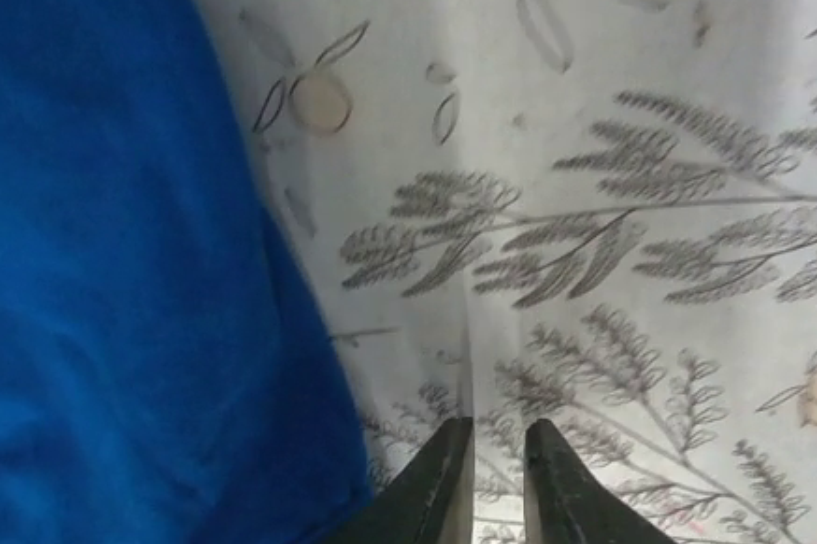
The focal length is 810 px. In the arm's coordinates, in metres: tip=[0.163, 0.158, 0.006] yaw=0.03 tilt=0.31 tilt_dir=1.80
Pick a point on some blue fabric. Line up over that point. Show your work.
Blue fabric: pixel (6, 300)
Going straight down, the gripper lands at: (498, 424)
Error right in the image ≈ -0.073 m
Error up in the image ≈ 0.035 m
Image right, in the arm's axes = (cos(yaw), sin(yaw)) = (cos(0.03), sin(0.03)) = (1.000, 0.030)
Image up, in the arm's axes = (-sin(yaw), cos(yaw)) = (-0.030, 1.000)
Move = error right × image right + error up × image up = -0.073 × (1.000, 0.030) + 0.035 × (-0.030, 1.000) = (-0.074, 0.033) m
Goal = tip + move = (0.163, 0.158) + (-0.074, 0.033) = (0.089, 0.191) m
Distance to move = √((-0.074)² + 0.033²) = 0.081 m
Already lined up (within 0.02 m)? 0.081 ≥ 0.02, so no
